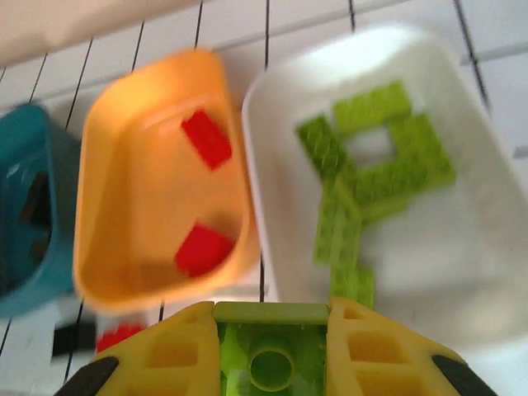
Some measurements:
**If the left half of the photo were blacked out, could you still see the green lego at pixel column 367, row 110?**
yes

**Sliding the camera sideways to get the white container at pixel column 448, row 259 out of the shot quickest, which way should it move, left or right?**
left

